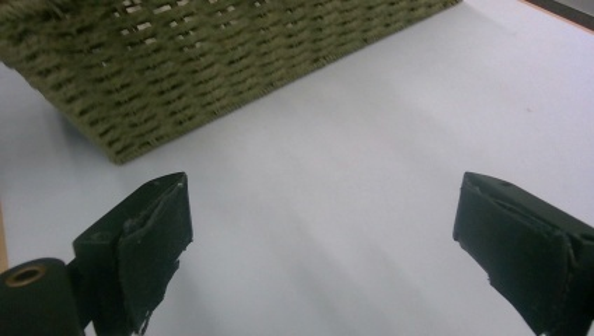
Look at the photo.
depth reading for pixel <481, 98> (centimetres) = 24.7
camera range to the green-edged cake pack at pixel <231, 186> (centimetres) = Green-edged cake pack not visible.
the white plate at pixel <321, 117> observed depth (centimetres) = Can't see any white plate.
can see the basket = Yes.
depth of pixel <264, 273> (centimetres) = 18.2
